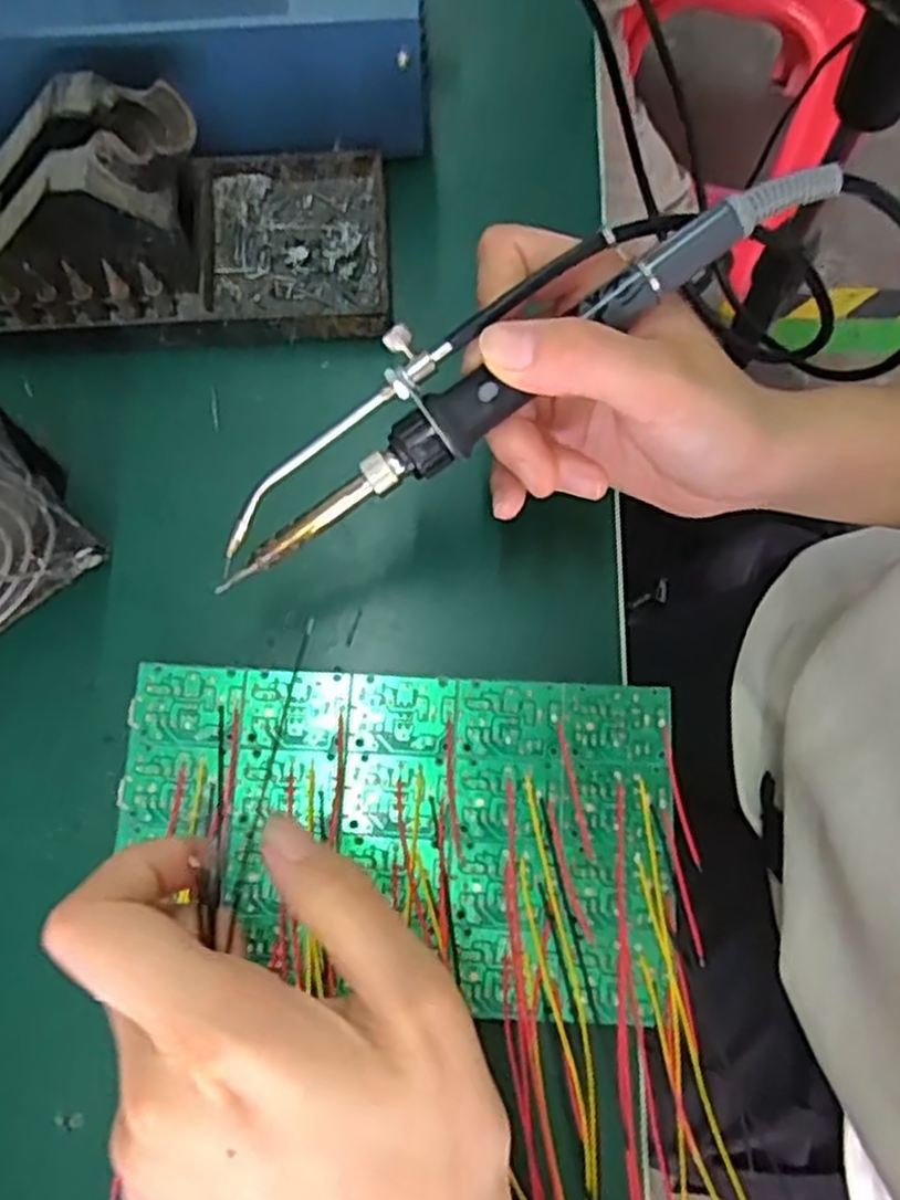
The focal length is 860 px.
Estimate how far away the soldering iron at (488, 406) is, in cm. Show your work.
Edge pixels: (235, 533), (839, 170)
Actual size across the view: about 20.3 cm
Apparent size = sqrt((839 - 235)^2 + (533 - 170)^2) = 705 px
Depth = focal length * actual size / apparent size = 860 * 20.3 / 705 = 24.8 cm
